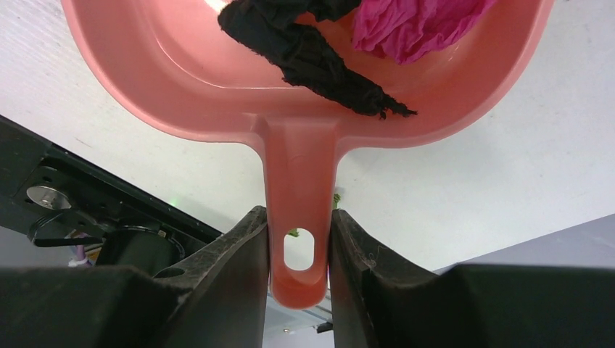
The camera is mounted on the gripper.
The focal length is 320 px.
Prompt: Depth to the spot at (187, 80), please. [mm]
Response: 123 millimeters

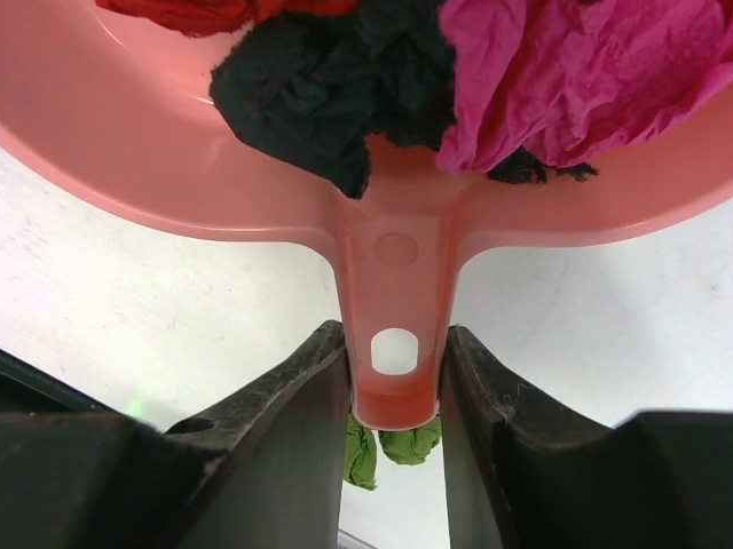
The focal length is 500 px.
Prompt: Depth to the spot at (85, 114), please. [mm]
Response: 98 millimeters

